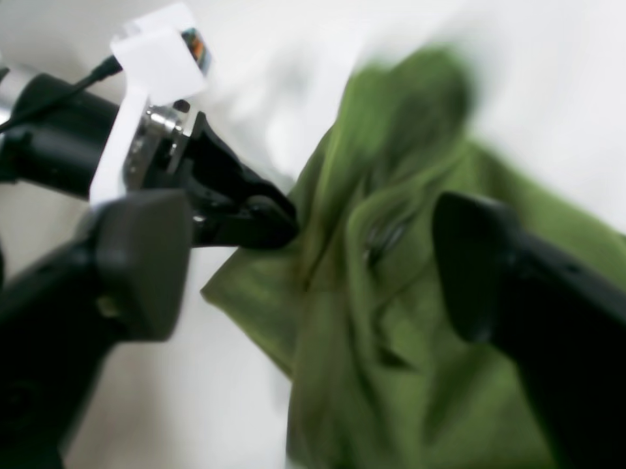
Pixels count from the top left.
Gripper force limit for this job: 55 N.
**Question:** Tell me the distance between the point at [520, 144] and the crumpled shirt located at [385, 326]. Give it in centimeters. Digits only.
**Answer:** 15

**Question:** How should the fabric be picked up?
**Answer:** Pinch a raised fold gently and lift slowly so it doesn't slip or snag.

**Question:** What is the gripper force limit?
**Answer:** 55 N

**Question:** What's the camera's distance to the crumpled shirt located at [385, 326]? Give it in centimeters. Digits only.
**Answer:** 21

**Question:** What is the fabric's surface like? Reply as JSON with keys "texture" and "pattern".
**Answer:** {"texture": "wrinkled", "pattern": "plain"}

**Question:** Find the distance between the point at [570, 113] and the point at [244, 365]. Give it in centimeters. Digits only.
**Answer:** 27

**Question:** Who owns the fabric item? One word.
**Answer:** Unknown

